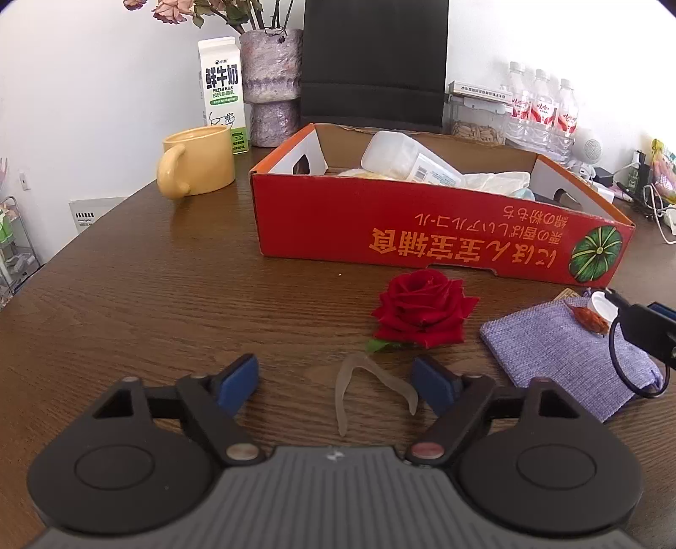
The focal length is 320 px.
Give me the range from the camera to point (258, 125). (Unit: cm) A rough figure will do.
55
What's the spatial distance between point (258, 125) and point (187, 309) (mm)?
475
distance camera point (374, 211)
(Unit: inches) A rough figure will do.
8
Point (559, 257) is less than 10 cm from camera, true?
No.
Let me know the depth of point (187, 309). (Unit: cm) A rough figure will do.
20
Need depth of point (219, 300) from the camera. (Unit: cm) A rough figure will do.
21
